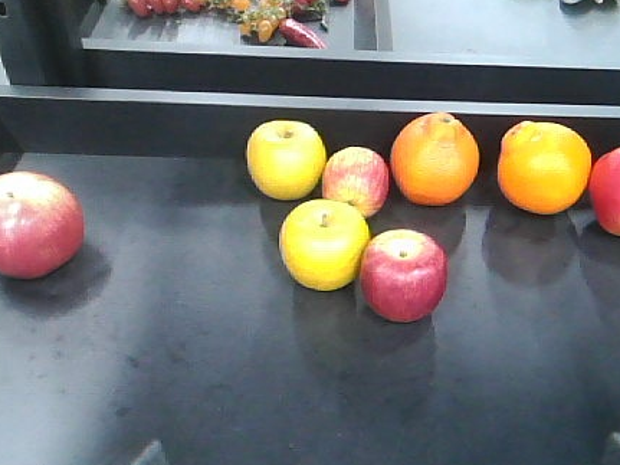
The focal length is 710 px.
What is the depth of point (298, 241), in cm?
61.8
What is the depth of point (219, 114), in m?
0.748
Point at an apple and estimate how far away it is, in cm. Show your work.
Pixel: (22, 218)
Edges: (23, 172), (23, 278)
Span in pixels = 278 - 172 = 106 px
Real span ≈ 9.1 cm
Distance from the camera = focal length * real span / span in pixels = 710 * 9.1 / 106 = 61.0 cm
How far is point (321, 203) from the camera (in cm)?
64.4
